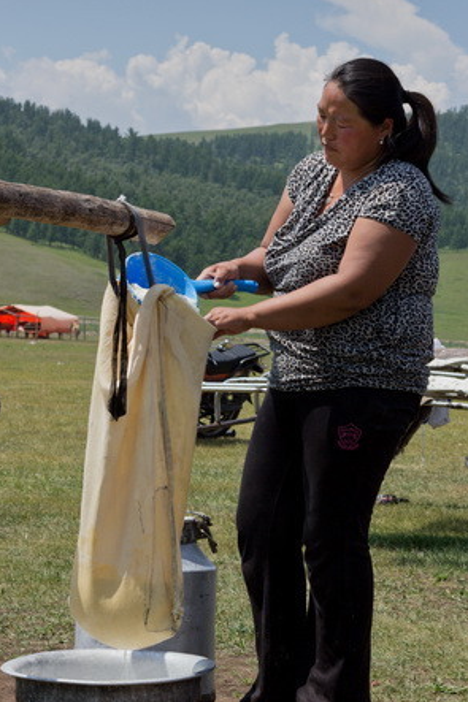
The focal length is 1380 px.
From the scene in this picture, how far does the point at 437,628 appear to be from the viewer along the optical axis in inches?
221

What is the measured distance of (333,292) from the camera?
3.60 m

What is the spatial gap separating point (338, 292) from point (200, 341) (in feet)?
1.28

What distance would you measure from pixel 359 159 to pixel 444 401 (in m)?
4.12

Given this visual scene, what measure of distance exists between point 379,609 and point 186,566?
2.15 metres

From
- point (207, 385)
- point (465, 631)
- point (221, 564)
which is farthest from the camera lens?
point (207, 385)

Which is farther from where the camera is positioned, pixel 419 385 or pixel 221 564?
pixel 221 564

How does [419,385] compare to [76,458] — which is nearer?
[419,385]

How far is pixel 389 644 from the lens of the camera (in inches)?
208

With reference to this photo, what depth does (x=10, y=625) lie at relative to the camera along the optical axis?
543 cm

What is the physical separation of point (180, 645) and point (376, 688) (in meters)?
0.81

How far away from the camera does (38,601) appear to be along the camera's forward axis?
5.91 metres

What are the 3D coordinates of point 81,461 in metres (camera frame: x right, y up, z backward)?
(-1.33, -0.97, -12.14)

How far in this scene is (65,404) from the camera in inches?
760

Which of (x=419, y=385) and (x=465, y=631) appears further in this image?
(x=465, y=631)

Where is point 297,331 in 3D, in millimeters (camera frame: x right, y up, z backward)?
(174, 52, -3805)

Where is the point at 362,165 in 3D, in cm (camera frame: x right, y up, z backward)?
(36, 51, -382)

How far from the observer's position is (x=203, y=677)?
3.99 m

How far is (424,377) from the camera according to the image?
12.5 ft

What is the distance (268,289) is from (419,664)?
167 centimetres

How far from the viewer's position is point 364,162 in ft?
12.5

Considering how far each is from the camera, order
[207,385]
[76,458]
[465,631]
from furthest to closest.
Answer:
[76,458]
[207,385]
[465,631]

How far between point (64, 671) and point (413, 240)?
1.53 meters
